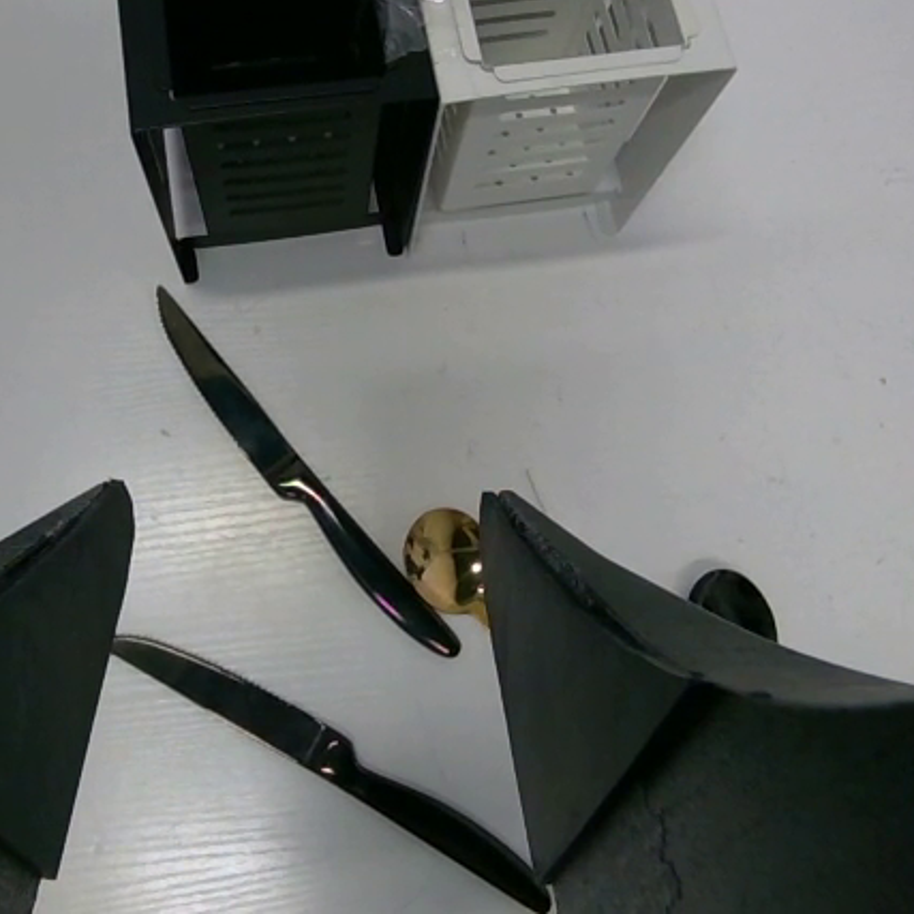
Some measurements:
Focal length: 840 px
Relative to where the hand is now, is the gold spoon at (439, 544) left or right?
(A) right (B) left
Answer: (A)
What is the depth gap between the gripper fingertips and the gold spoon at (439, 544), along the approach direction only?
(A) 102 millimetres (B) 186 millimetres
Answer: (A)
